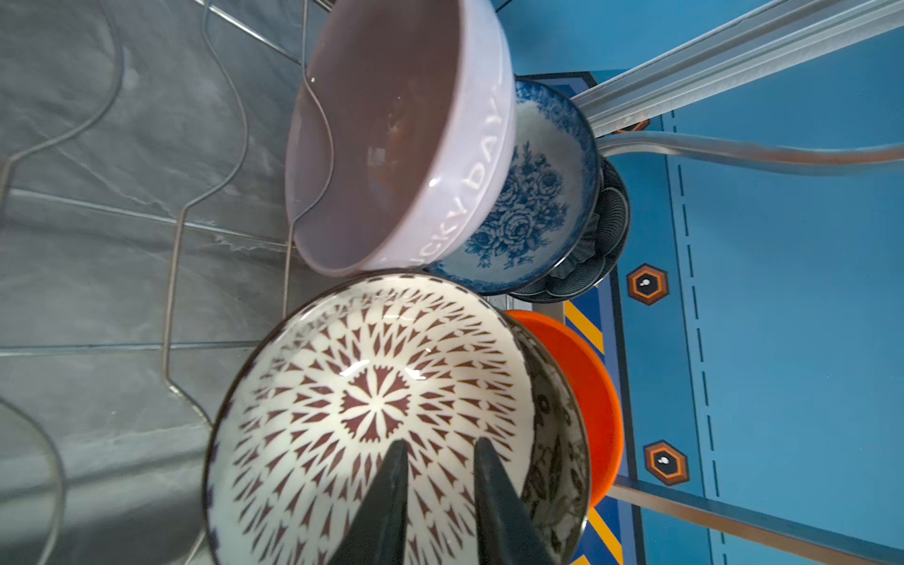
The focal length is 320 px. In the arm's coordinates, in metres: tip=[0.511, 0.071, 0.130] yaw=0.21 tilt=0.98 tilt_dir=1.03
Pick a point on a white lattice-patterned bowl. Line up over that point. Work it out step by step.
White lattice-patterned bowl: pixel (342, 391)
Spot straight below the gripper: (336, 418)
Offset right in the picture ≈ 0.001 m
Offset up in the picture ≈ 0.011 m
Picture right, in the arm's axes = (cos(yaw), sin(yaw)) = (cos(0.21), sin(0.21)) = (0.978, 0.208)
Picture up, in the arm's axes = (-sin(yaw), cos(yaw)) = (-0.208, 0.978)
Move = offset right * picture right + offset up * picture up = 0.001 * (0.978, 0.208) + 0.011 * (-0.208, 0.978) = (-0.001, 0.011) m
Goal = tip + move = (0.511, 0.071) + (-0.001, 0.011) = (0.510, 0.082) m
Distance to move = sqrt((-0.001)^2 + 0.011^2) = 0.011 m
Lined up before the move (within 0.02 m)? 0.011 < 0.02, so yes
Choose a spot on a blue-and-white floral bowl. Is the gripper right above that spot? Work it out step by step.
Blue-and-white floral bowl: pixel (537, 205)
Spot straight below the gripper: (336, 418)
Offset right in the picture ≈ 0.112 m
Offset up in the picture ≈ 0.115 m
Picture right, in the arm's axes = (cos(yaw), sin(yaw)) = (cos(0.21), sin(0.21)) = (0.978, 0.208)
Picture up, in the arm's axes = (-sin(yaw), cos(yaw)) = (-0.208, 0.978)
Move = offset right * picture right + offset up * picture up = 0.112 * (0.978, 0.208) + 0.115 * (-0.208, 0.978) = (0.086, 0.136) m
Goal = tip + move = (0.511, 0.071) + (0.086, 0.136) = (0.597, 0.207) m
Distance to move = sqrt(0.086^2 + 0.136^2) = 0.161 m
Lined up (within 0.02 m)? 0.161 >= 0.02, so no
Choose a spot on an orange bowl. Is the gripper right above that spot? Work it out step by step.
Orange bowl: pixel (592, 391)
Spot straight below the gripper: (336, 418)
Offset right in the picture ≈ 0.121 m
Offset up in the picture ≈ 0.006 m
Picture right, in the arm's axes = (cos(yaw), sin(yaw)) = (cos(0.21), sin(0.21)) = (0.978, 0.208)
Picture up, in the arm's axes = (-sin(yaw), cos(yaw)) = (-0.208, 0.978)
Move = offset right * picture right + offset up * picture up = 0.121 * (0.978, 0.208) + 0.006 * (-0.208, 0.978) = (0.117, 0.031) m
Goal = tip + move = (0.511, 0.071) + (0.117, 0.031) = (0.628, 0.102) m
Distance to move = sqrt(0.117^2 + 0.031^2) = 0.121 m
Lined up (within 0.02 m)? 0.121 >= 0.02, so no
